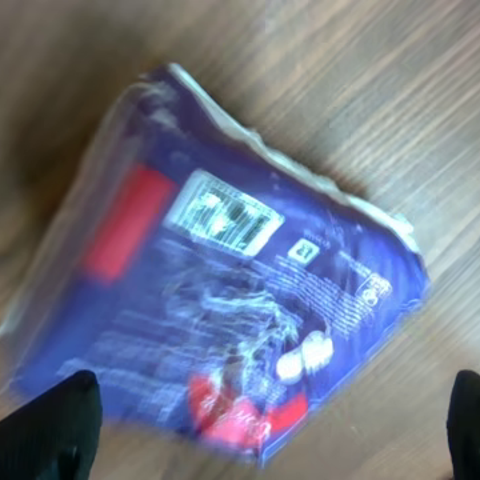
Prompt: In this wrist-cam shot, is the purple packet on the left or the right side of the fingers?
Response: Left!

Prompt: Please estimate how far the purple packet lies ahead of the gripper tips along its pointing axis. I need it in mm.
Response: 49 millimeters from the fingertips.

